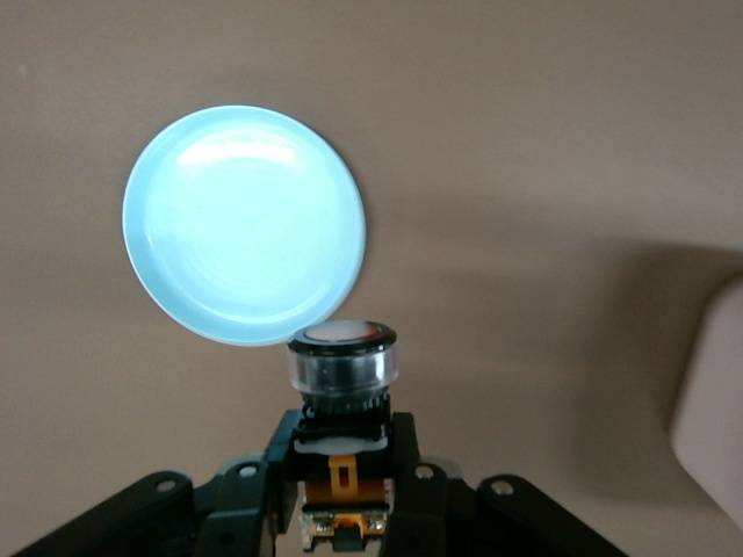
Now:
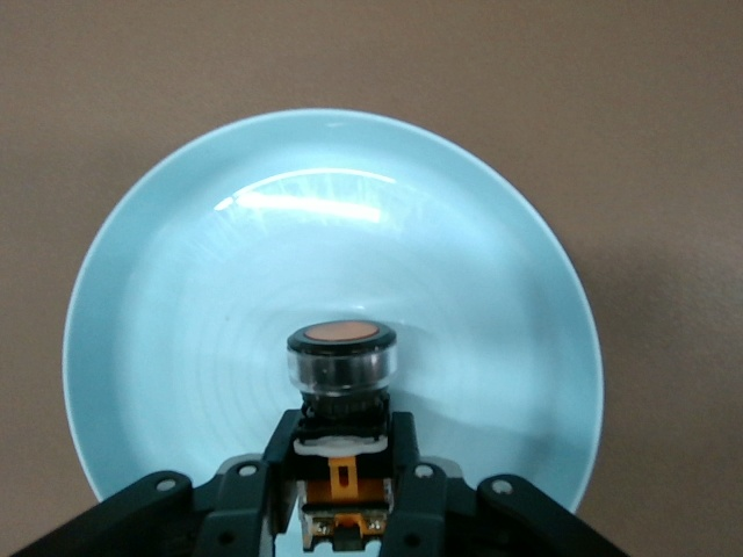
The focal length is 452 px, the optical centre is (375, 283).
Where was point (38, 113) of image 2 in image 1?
[79, 113]
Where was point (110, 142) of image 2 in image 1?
[121, 126]
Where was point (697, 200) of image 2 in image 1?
[397, 130]
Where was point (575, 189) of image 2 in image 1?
[346, 130]
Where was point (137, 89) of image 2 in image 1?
[131, 98]
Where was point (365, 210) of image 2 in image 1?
[254, 148]
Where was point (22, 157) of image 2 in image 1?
[74, 137]
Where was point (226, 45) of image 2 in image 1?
[175, 73]
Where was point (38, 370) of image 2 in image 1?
[101, 248]
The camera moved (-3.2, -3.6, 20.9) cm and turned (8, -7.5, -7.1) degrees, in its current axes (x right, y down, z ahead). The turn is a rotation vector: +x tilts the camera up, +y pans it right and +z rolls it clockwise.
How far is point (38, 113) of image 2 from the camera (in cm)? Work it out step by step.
Match in image 1: (79, 113)
Lens distortion: small
Corrected for the turn = (79, 113) rotated by (-8, 7.5, 7.1) degrees = (184, 163)
Shift in x = 184 - 38 = 146 px
Pixels from centre = 184 - 375 = -191 px
Depth = (focal length * move right - pixels from centre * move ahead) / shift = (452 * (-3.2) - (-191) * 20.9) / 146 = (-1446.4 - (-3991.9)) / 146 = 2545.5 / 146 = 17.4 cm
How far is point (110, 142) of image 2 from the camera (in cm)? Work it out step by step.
Match in image 1: (121, 126)
Lens distortion: small
Corrected for the turn = (121, 126) rotated by (-8, 7.5, 7.1) degrees = (217, 177)
Shift in x = 217 - 110 = 107 px
Pixels from centre = 217 - 375 = -158 px
Depth = (focal length * move right - pixels from centre * move ahead) / shift = (452 * (-3.2) - (-158) * 20.9) / 107 = (-1446.4 - (-3302.2)) / 107 = 1855.8 / 107 = 17.3 cm
